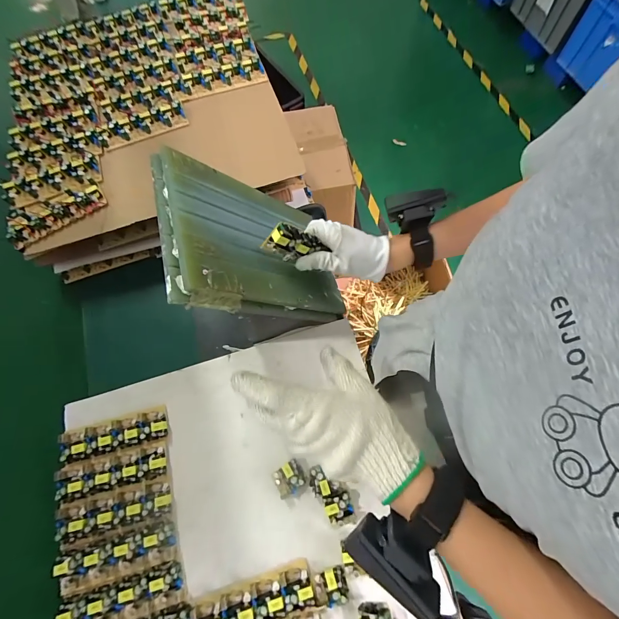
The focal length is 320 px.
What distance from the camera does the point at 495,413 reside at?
0.20 meters

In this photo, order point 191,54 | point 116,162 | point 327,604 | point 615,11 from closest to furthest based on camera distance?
point 327,604 → point 116,162 → point 191,54 → point 615,11

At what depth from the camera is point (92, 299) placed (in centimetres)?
52.2

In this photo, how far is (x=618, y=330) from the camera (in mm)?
150

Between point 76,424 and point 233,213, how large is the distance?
0.36 m

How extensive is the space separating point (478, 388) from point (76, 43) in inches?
33.60

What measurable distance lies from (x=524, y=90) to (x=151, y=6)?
1810mm

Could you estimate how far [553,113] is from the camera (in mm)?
1574

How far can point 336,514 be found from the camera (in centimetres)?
38.8

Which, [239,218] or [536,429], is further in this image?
[239,218]

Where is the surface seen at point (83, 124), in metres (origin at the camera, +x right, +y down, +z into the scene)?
(-0.363, -0.297, 0.520)

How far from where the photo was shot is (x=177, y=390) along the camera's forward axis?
452mm

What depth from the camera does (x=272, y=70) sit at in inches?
53.90

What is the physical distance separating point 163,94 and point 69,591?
2.304ft

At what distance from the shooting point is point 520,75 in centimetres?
165.3

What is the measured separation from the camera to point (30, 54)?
0.58m

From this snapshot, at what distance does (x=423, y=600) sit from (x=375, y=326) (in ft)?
2.77

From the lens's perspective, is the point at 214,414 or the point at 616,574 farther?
the point at 214,414

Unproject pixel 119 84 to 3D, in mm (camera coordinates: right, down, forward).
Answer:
(-325, -385, 554)

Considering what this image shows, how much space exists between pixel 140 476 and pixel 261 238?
13.23 inches

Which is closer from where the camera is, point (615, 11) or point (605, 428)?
point (605, 428)

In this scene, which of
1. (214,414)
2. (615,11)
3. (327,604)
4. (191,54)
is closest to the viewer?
(327,604)

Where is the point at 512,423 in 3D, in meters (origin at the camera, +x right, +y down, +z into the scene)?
(0.119, 0.067, 0.188)
